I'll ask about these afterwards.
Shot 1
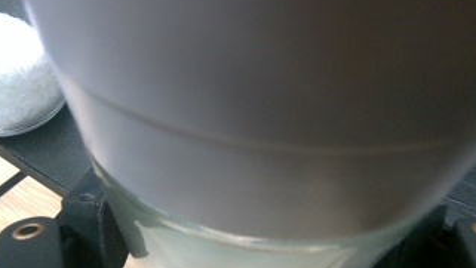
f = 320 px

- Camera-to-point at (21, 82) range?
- 155mm.
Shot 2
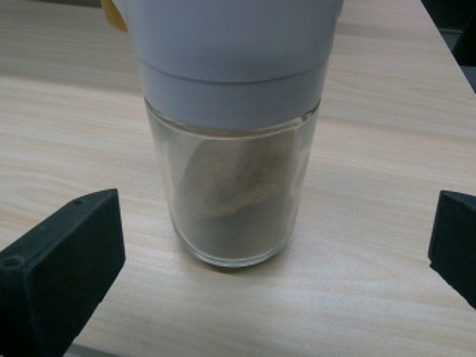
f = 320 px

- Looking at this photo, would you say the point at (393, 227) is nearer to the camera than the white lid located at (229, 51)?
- No.
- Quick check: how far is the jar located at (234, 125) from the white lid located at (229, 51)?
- 21mm.
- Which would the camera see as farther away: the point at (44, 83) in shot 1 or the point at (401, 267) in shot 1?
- The point at (44, 83) in shot 1.
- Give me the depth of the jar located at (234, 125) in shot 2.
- 90mm.
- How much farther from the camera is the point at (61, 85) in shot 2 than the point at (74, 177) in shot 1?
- 120mm.
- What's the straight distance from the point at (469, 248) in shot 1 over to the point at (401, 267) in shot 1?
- 16mm.
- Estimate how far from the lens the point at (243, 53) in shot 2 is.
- 76mm.
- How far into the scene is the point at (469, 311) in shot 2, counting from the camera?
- 135mm.
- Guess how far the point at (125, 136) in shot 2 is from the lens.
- 227mm.
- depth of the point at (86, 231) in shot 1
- 68mm.
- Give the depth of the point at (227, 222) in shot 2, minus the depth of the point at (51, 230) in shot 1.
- 57mm.
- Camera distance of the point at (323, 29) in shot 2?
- 80mm.
